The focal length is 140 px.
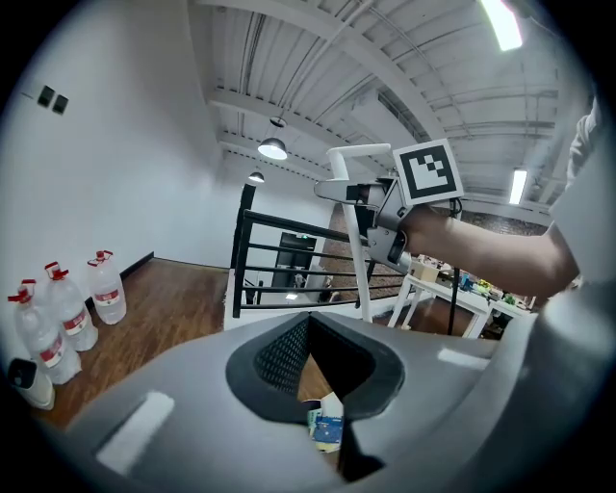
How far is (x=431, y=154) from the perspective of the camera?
0.112 meters

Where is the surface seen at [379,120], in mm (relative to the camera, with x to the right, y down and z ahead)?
(996, -1710, 1575)

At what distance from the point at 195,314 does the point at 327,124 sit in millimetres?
3590

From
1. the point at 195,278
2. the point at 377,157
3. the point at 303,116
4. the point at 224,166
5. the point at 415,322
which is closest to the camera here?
the point at 195,278

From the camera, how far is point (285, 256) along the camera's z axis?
7207mm

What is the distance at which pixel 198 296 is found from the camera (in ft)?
4.176

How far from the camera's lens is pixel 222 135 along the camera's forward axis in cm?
324.1

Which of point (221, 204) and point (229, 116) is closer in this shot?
point (229, 116)

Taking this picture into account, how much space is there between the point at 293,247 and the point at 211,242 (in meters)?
3.701

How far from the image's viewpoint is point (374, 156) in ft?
10.272

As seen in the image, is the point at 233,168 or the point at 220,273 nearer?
the point at 220,273

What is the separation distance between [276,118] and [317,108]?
0.796m

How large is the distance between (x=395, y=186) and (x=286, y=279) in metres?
7.351

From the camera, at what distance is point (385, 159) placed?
308.2 centimetres

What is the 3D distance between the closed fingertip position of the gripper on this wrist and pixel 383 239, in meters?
0.129

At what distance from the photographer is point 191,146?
6.157 feet

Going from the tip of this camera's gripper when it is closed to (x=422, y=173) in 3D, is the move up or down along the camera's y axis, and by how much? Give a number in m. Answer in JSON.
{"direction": "up", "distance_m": 0.125}

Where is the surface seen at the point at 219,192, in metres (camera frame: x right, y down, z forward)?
(-3.441, -1.934, 4.961)

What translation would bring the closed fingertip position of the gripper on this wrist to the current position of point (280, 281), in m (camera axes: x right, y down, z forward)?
(-1.422, 1.928, 6.926)

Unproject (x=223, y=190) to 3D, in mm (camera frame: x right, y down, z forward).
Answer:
(-3270, -1995, 4957)

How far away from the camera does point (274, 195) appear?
5743mm

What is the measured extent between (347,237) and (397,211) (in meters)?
1.259

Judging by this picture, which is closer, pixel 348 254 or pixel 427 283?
pixel 427 283

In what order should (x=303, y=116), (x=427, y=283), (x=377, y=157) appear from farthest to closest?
(x=377, y=157), (x=303, y=116), (x=427, y=283)

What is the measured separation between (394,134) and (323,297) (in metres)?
6.260

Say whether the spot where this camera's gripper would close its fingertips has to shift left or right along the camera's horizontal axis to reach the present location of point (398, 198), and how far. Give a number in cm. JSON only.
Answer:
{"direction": "right", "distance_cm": 9.3}

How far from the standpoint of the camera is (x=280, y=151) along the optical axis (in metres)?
2.129
